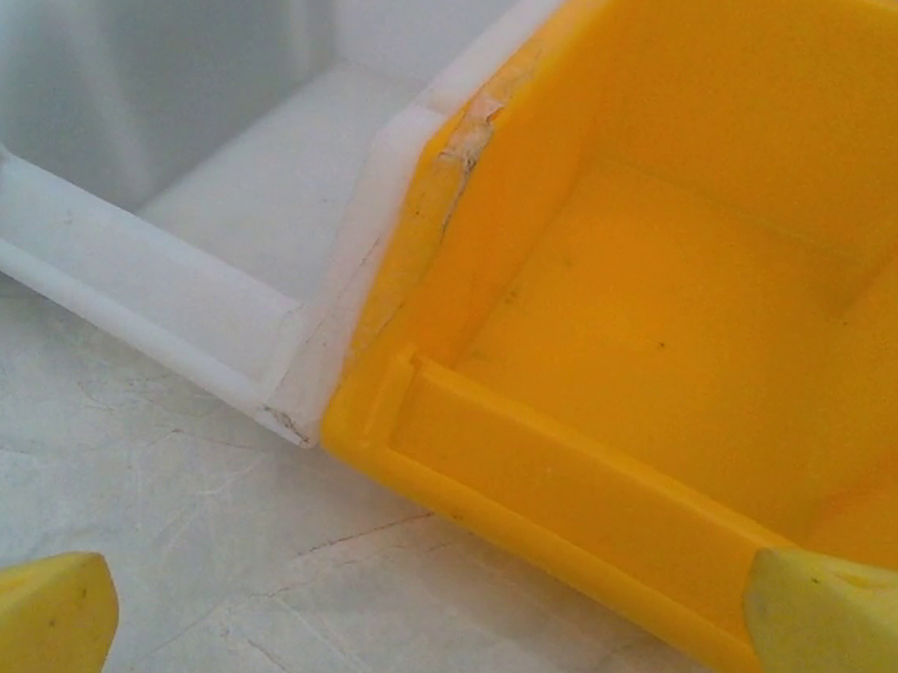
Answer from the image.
Which half of the picture (right or left) would you mask so that the part of the white bin at [127, 265] disappears? -> Left.
If the photo were rotated a quarter turn clockwise, would the white bin at [127, 265] end up nearer the top or bottom? -> Top.
